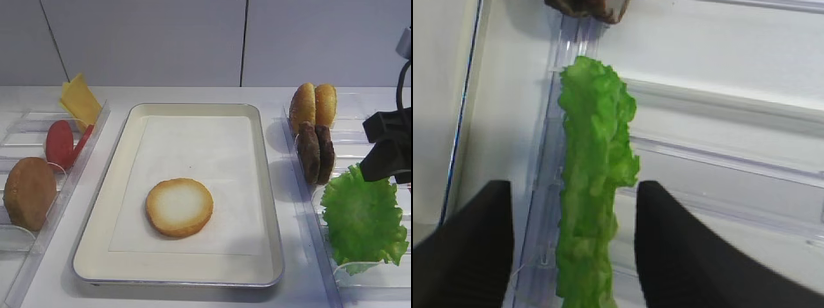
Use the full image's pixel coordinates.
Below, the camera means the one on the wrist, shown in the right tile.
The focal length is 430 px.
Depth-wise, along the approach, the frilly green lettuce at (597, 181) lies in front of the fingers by 0.9 inches.
